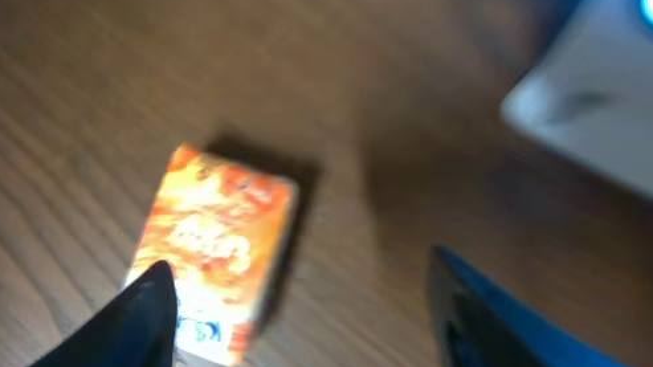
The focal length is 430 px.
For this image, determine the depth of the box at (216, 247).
6.4 inches.

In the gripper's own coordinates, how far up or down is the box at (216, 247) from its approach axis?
1.4 inches down.

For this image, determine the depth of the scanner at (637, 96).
5.4 inches.

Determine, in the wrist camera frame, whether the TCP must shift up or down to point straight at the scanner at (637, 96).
Up.

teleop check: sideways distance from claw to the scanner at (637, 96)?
4.4 inches right.

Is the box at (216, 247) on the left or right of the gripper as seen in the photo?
Left.

